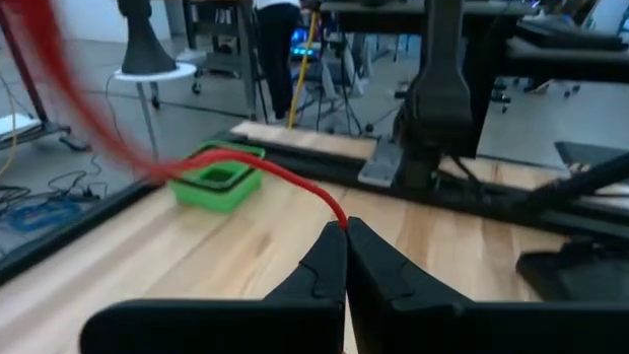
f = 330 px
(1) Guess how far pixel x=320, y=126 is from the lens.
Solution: about 249.0 cm
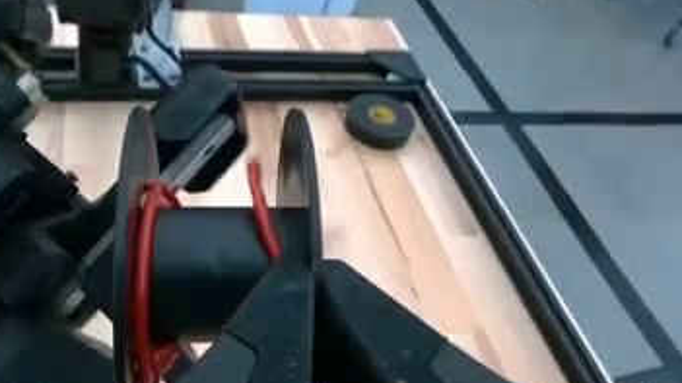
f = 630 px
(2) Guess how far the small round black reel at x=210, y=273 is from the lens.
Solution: about 12.0 cm
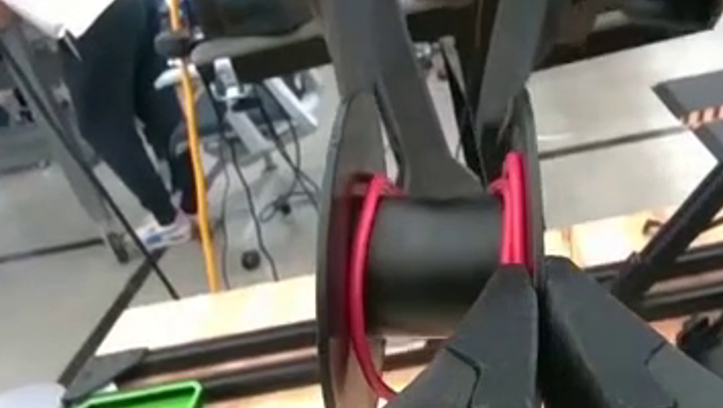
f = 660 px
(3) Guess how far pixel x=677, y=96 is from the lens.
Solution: about 263.2 cm
